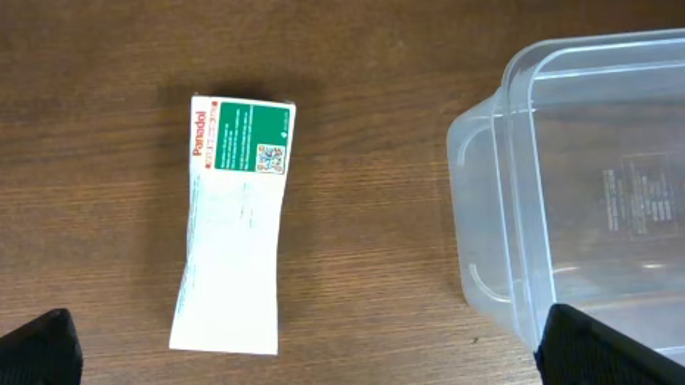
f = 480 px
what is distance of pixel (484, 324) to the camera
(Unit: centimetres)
About 27.2 centimetres
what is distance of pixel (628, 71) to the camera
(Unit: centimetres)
About 22.0 centimetres
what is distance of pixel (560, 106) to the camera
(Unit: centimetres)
About 28.1 centimetres
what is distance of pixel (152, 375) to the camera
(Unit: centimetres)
About 24.7 centimetres
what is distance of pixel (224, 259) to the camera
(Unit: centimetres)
About 22.2 centimetres
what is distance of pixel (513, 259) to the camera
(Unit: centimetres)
About 18.7 centimetres
